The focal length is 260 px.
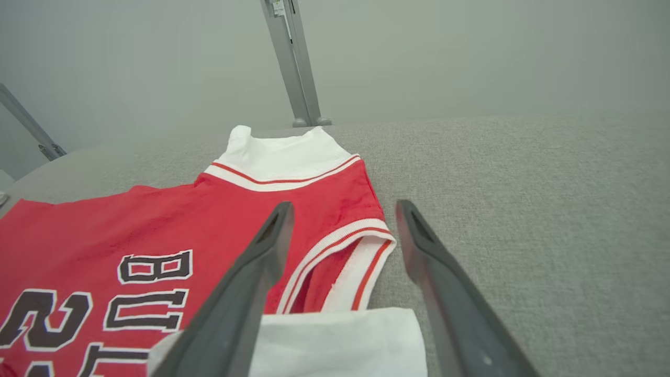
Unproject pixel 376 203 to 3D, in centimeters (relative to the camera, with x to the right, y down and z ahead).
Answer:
(3.3, 1.3, 19.8)

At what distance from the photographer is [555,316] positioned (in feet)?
0.431

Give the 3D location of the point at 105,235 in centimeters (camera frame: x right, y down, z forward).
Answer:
(-20.3, 4.3, 22.4)

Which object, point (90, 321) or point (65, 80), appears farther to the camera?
point (65, 80)

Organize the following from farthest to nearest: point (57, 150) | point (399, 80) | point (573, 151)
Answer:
point (57, 150) > point (399, 80) > point (573, 151)

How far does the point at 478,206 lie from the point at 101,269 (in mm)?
302

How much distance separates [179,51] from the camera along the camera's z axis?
0.620 m

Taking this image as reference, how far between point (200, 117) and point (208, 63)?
174 millimetres

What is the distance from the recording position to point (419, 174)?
0.233 m

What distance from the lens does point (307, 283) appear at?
0.526ft

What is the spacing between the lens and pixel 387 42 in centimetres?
52.9

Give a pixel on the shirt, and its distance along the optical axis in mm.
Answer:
(157, 225), 229 mm

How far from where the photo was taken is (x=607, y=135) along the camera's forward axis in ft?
0.794

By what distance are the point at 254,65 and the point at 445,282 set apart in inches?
26.32

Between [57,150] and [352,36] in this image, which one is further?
[57,150]

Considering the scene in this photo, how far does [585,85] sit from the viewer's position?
1.652 ft

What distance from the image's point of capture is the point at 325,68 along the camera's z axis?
1.933 ft

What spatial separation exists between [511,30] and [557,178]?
426mm
